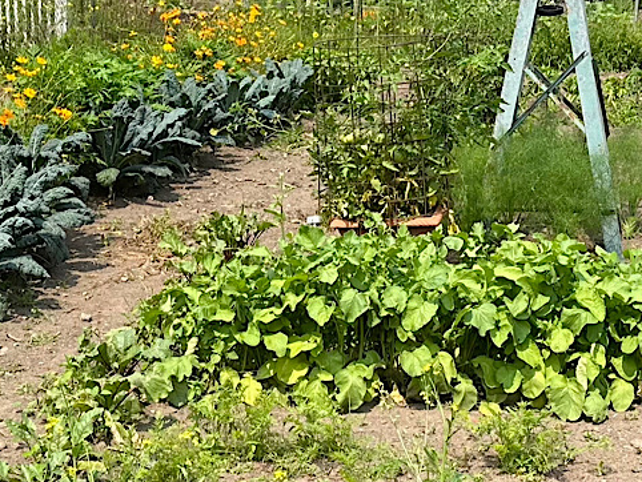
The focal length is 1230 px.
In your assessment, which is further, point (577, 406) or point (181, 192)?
point (181, 192)

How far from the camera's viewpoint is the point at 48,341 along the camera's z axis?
517cm

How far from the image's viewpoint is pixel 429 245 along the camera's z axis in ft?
15.9

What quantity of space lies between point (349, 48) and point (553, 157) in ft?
14.2

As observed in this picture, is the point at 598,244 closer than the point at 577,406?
No

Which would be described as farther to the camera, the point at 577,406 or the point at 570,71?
the point at 570,71

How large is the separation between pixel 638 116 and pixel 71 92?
475 centimetres

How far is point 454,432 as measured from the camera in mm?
4152

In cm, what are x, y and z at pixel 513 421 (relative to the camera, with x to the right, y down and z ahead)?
(63, 59, 406)

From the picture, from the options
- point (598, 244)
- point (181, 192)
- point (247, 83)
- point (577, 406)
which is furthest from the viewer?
point (247, 83)

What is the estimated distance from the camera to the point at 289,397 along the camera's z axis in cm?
435

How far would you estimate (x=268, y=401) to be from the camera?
4098 millimetres

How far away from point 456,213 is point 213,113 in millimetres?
3065

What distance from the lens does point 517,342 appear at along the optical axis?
433 centimetres

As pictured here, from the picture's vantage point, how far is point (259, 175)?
8.11 meters

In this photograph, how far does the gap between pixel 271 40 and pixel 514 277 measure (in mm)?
6897

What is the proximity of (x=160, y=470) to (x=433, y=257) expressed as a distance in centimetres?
147

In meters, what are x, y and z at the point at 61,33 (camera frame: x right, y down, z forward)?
(-2.19, -1.75, 10.30)

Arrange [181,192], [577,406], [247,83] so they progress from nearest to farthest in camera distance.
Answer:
[577,406] → [181,192] → [247,83]

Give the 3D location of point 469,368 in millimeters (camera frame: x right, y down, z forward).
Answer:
(542, 462, 4487)

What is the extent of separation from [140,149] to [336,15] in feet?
16.5

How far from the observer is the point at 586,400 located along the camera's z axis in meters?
4.26

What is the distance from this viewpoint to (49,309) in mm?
5568
